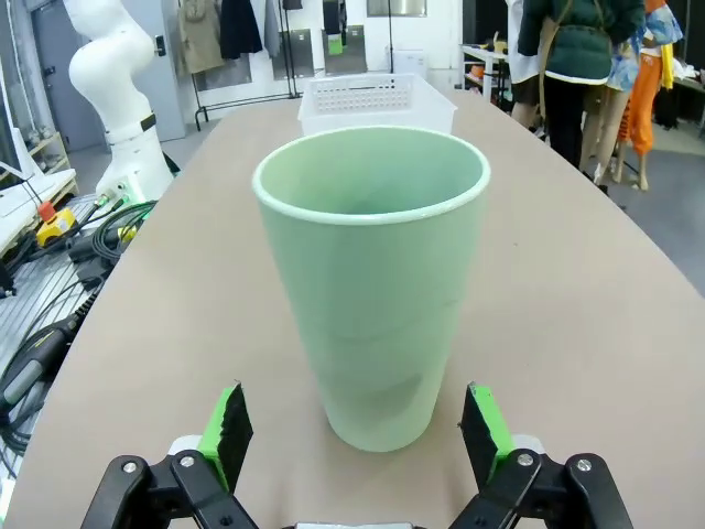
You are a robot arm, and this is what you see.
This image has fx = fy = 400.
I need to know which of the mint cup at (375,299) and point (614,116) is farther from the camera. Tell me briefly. The farther one is point (614,116).
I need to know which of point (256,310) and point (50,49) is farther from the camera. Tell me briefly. The farther one is point (50,49).
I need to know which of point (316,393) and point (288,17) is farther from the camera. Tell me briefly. The farther one is point (288,17).
